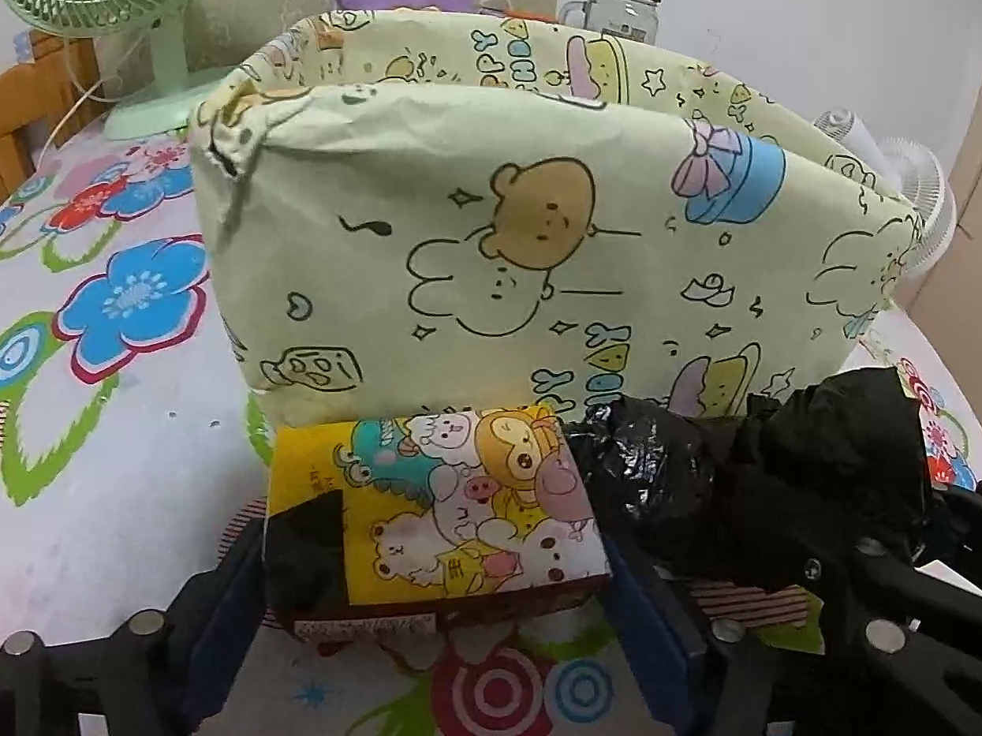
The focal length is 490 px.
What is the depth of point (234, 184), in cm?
6.6
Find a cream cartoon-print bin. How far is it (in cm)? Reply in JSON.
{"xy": [418, 239], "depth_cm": 8.1}
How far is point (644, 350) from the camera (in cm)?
11.2
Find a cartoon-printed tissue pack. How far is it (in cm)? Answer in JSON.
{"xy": [422, 524], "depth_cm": 10.2}
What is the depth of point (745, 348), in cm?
11.5
